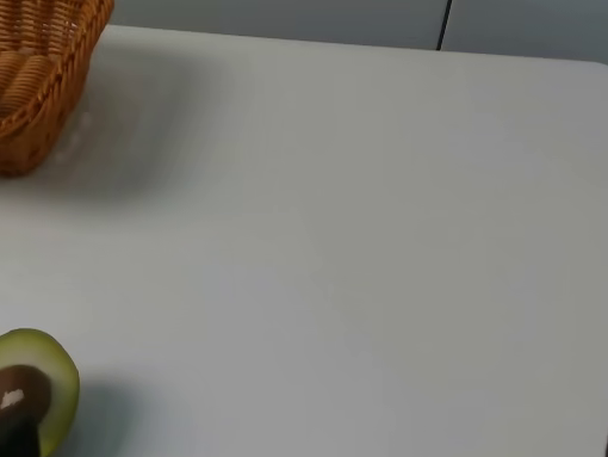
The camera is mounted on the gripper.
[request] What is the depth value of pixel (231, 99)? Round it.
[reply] 23 inches
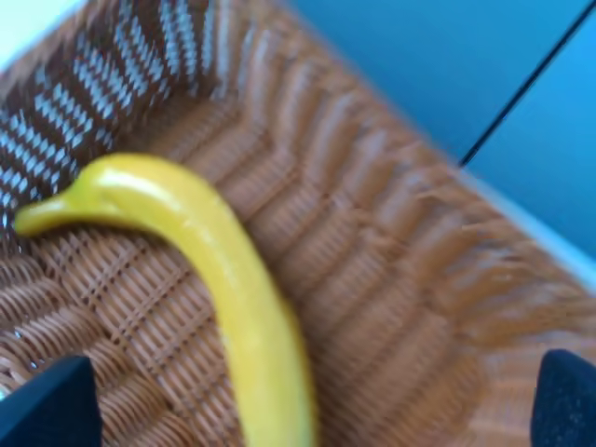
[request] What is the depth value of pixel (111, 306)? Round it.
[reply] 12 inches
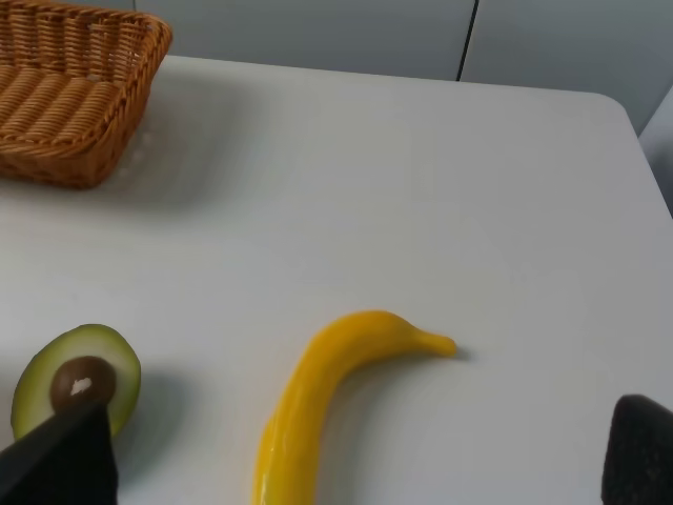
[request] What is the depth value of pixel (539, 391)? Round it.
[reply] 17 inches
